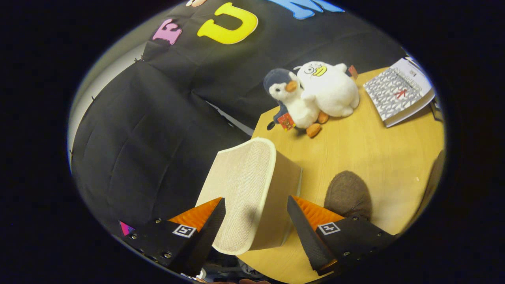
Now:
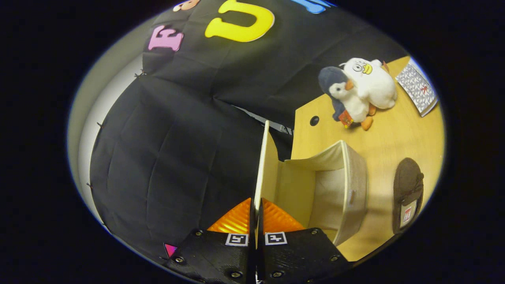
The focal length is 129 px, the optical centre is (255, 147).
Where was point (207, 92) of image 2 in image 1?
[187, 86]
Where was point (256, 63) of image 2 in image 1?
[232, 65]
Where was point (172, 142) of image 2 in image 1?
[145, 126]
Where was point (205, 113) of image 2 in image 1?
[179, 104]
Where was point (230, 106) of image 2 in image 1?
[204, 102]
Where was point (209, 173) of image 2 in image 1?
[169, 161]
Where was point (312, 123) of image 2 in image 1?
[269, 127]
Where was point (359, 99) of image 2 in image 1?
[303, 103]
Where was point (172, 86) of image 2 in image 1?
[159, 75]
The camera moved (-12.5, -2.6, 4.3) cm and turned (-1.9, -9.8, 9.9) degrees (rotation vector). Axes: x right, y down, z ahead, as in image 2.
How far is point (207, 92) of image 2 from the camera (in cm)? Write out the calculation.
In image 1: (187, 86)
Lens distortion: too large to triangulate
Depth ~ 84.6 cm
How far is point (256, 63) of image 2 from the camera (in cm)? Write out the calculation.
In image 1: (232, 65)
Lens distortion: too large to triangulate
Depth ~ 54.2 cm
